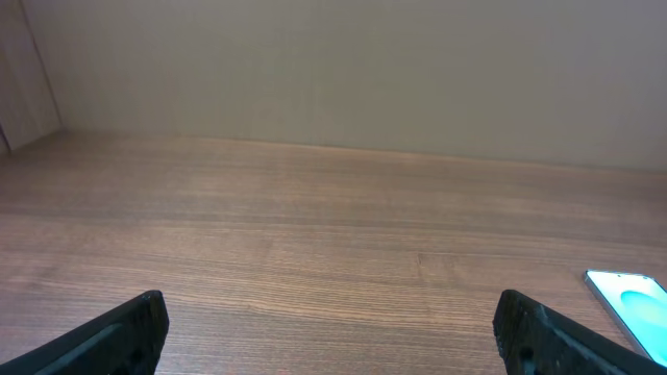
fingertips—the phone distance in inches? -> 15.3 inches
